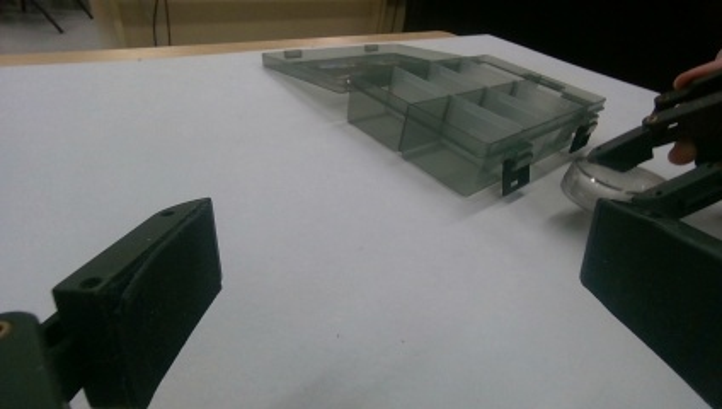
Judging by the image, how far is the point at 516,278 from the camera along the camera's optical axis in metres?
0.191

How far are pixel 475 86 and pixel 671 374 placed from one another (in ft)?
0.770

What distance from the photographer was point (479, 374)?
146mm

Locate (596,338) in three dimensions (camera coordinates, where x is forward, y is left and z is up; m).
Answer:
(0.168, -0.108, -0.061)

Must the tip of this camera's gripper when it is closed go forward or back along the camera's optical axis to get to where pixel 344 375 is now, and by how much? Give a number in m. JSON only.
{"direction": "forward", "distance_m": 0.024}

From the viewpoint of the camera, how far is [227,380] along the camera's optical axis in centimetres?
13.0

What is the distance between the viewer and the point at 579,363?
6.15 inches

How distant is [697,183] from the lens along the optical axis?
18.7cm

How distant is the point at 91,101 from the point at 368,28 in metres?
1.737

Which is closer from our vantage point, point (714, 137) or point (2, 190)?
point (2, 190)

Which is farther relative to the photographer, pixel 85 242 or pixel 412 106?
pixel 412 106

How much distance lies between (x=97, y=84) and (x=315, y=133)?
0.604ft

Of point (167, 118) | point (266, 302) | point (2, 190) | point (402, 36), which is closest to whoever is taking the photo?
point (266, 302)

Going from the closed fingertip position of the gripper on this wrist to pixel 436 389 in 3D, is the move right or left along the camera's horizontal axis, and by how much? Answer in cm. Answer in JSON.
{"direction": "right", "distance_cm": 1.9}

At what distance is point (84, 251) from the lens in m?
0.165

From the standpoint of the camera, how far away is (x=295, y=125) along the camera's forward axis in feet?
0.963

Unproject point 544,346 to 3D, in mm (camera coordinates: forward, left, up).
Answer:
(160, -80, -62)

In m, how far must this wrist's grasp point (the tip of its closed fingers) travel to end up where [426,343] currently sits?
0.067

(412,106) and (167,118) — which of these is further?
(167,118)

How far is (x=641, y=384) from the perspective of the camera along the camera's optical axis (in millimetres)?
153

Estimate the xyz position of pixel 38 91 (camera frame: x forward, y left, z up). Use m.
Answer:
(0.274, 0.241, 0.085)

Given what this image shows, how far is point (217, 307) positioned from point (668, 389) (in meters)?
0.191

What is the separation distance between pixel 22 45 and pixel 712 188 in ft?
9.426

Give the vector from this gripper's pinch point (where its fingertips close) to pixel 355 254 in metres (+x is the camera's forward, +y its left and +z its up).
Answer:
(0.076, 0.013, -0.018)

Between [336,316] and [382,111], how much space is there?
0.542ft

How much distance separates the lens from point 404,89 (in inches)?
12.03

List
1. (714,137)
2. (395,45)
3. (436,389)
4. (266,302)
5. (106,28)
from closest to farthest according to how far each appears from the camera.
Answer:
(436,389) < (266,302) < (714,137) < (395,45) < (106,28)
